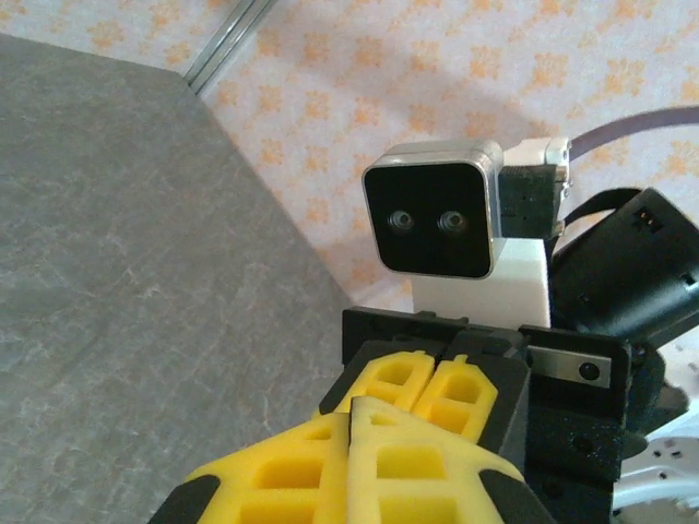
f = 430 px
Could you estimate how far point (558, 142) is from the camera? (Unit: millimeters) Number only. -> 150
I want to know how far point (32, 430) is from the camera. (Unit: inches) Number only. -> 12.3
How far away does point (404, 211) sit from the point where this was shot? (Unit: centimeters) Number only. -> 14.3
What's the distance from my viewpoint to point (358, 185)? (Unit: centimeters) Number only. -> 76.7
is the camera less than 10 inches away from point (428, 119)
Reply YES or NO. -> NO
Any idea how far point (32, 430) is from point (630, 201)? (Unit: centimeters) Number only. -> 41.0
